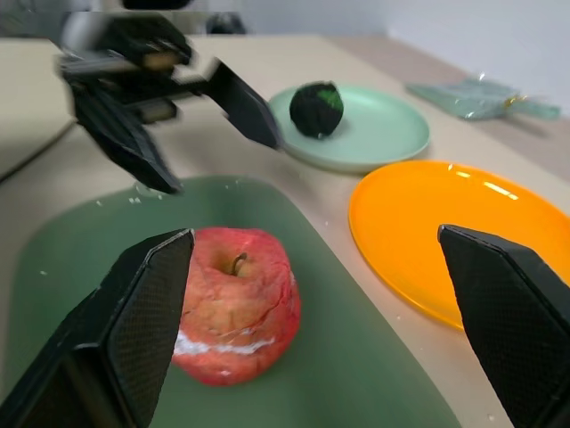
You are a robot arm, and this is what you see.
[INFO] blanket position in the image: no blanket visible
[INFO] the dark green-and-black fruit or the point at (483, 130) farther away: point at (483, 130)
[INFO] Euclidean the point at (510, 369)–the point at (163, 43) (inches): 8
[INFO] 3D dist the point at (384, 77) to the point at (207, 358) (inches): 22
